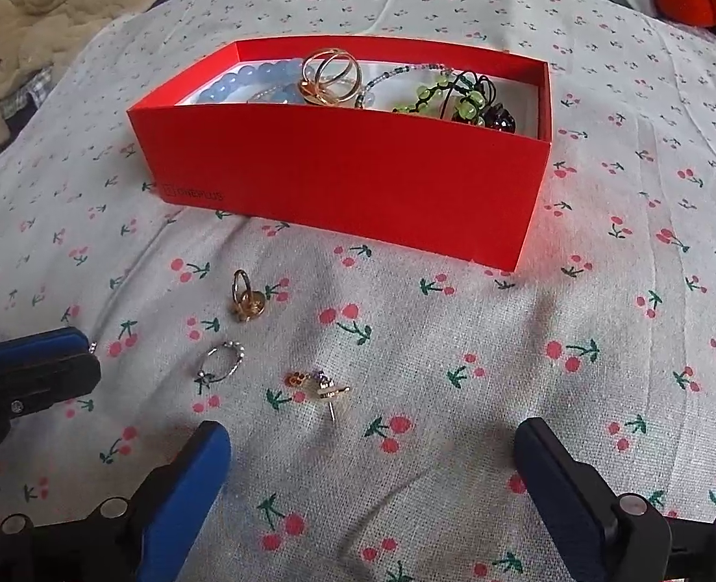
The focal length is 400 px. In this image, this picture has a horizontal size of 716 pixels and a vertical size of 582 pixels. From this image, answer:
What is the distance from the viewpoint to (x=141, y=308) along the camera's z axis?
0.151 meters

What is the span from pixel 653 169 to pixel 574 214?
0.082 metres

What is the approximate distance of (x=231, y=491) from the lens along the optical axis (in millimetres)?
101

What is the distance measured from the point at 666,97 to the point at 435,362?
0.330 meters

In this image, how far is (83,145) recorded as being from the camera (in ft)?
0.825

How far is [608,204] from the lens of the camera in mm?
162

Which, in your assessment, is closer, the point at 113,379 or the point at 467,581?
the point at 467,581

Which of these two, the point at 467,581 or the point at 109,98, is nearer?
the point at 467,581

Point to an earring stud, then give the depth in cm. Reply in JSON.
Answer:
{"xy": [323, 387], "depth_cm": 12.1}

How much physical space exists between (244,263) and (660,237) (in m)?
0.186

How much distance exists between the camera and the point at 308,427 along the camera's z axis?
0.377 ft

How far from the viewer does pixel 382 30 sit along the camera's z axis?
315 mm

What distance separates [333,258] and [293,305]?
0.025 meters

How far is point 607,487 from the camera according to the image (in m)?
0.068

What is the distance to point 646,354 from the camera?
112 millimetres

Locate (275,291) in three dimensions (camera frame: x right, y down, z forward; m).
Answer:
(-0.031, 0.000, 0.150)

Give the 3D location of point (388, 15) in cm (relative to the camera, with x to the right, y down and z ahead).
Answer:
(2.7, -27.4, 33.0)

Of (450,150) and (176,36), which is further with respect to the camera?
(176,36)
